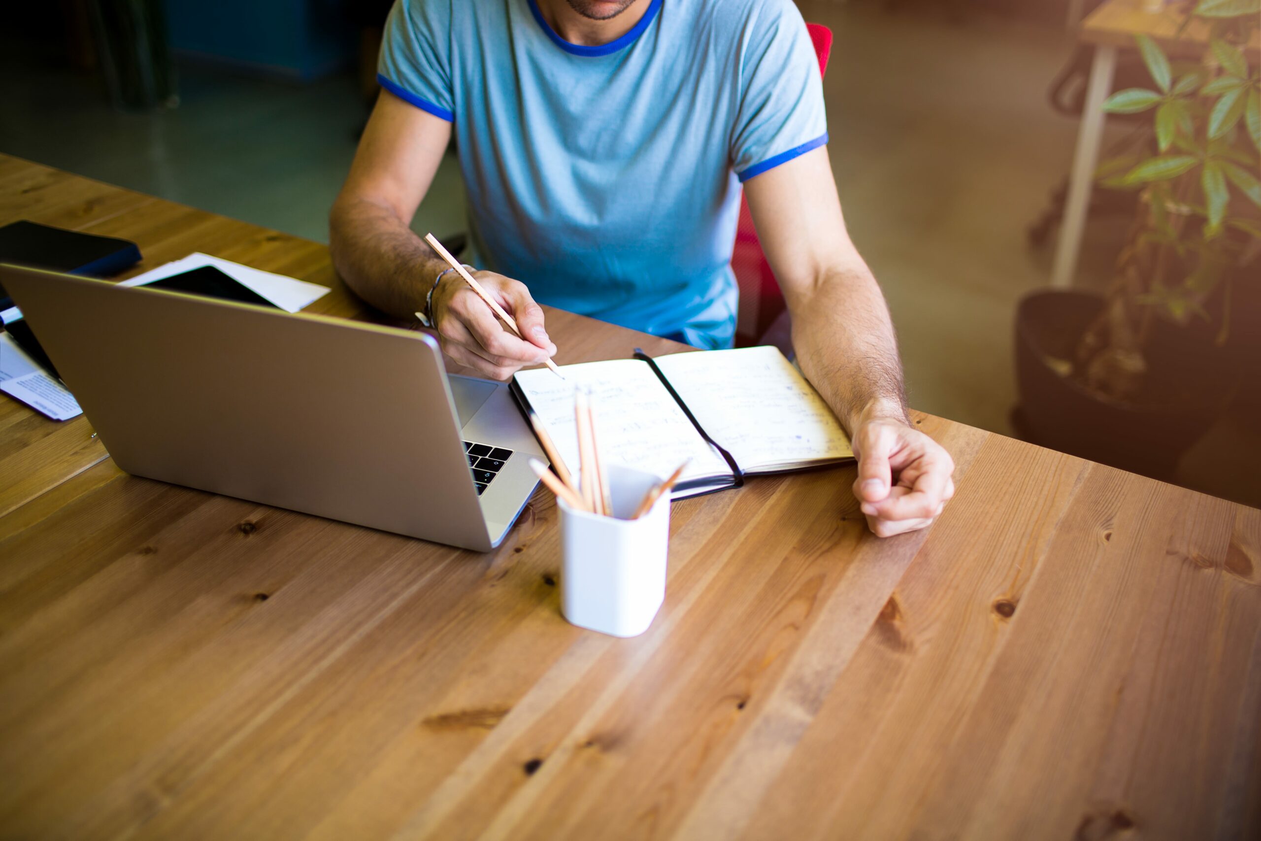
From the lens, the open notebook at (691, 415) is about 0.95 metres away.
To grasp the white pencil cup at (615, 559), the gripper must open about 0.07 metres.
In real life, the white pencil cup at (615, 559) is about 0.11 metres long.
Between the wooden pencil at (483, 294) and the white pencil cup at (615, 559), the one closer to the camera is the white pencil cup.
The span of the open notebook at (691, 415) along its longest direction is 0.27 metres.
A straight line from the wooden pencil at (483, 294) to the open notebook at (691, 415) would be 0.19 metres long.
